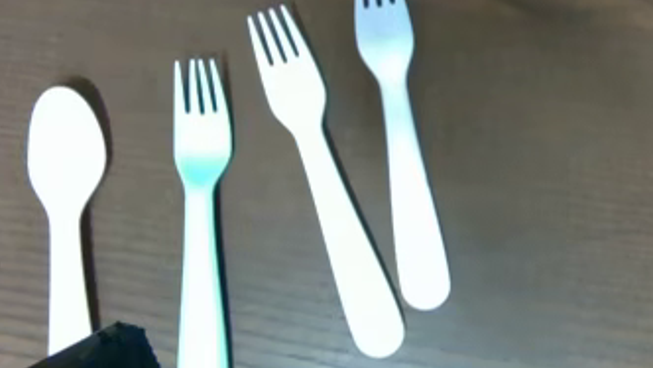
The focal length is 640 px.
(1) Not the pixel distance, the real one: how far is pixel (429, 201) from the spoon @ (69, 205)? (in metres) Digits only.
Solution: 0.160
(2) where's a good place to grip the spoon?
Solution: by its handle, not the bowl
(3) Work out how far pixel (284, 28) is from pixel (65, 184). (in metres) Digits only.
Solution: 0.119
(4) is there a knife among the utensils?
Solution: no, no knife
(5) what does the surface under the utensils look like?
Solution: it's brown with a streaky wood-grain pattern.
